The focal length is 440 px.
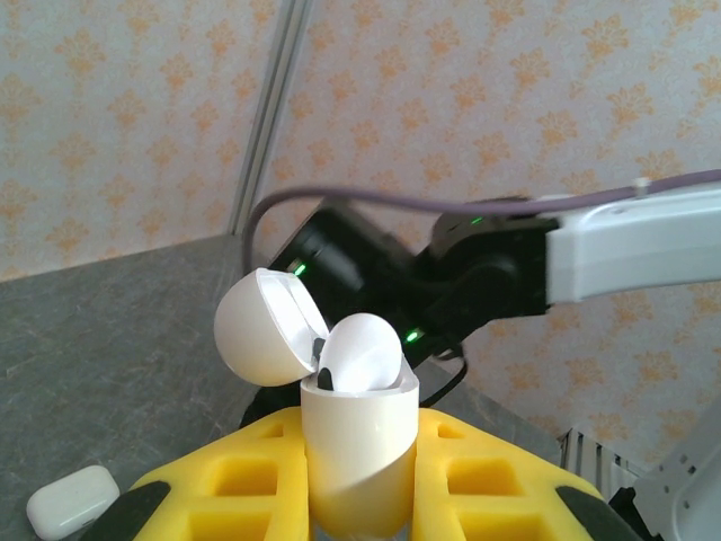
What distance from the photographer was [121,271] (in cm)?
66.3

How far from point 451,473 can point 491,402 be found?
684 mm

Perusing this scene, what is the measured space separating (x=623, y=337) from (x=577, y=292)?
0.48 m

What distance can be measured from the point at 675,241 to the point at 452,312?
0.13 metres

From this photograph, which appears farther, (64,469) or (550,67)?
(550,67)

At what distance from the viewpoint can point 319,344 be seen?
82 millimetres

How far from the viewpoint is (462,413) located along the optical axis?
649mm

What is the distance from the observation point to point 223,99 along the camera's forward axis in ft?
2.47

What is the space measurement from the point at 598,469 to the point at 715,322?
26.0cm

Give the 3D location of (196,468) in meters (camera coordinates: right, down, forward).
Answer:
(-0.024, 0.029, 0.065)

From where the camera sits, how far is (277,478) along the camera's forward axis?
0.06 meters

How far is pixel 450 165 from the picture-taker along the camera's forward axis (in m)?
0.71

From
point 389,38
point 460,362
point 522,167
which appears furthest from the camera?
point 460,362

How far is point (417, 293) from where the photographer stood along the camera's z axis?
0.27 meters

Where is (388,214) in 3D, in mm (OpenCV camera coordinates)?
(58, -100, 783)

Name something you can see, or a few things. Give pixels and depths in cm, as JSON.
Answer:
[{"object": "lid", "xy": [264, 327], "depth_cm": 7.2}, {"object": "seated earbud", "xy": [361, 355], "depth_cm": 7.5}, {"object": "open white case", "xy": [356, 451], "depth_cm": 6.9}]

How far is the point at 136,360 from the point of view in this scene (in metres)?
0.52

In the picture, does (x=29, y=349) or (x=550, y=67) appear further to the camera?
(x=550, y=67)
